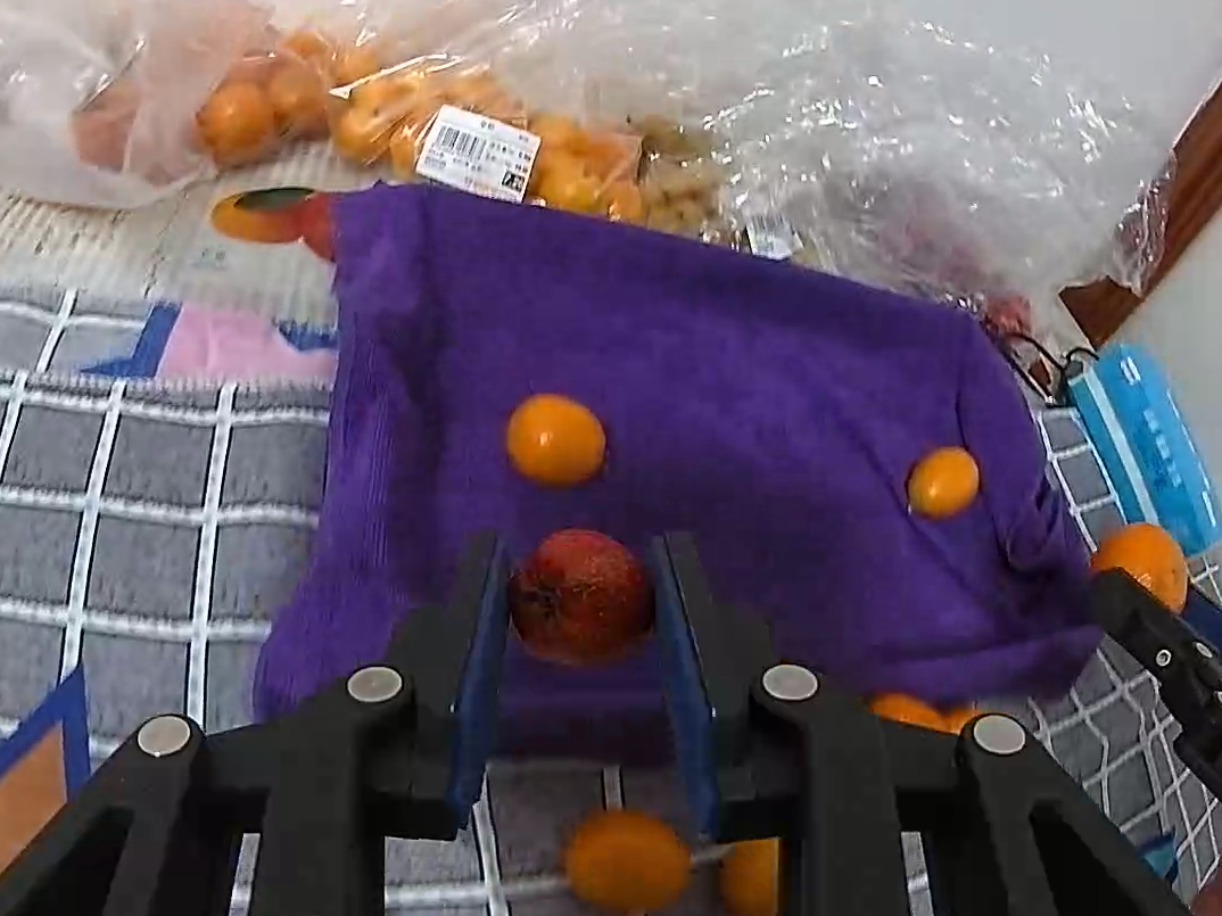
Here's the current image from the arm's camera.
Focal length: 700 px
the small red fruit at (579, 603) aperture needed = 23mm.
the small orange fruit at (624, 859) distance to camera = 155mm.
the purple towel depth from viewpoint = 316mm.
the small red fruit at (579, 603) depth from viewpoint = 106mm.
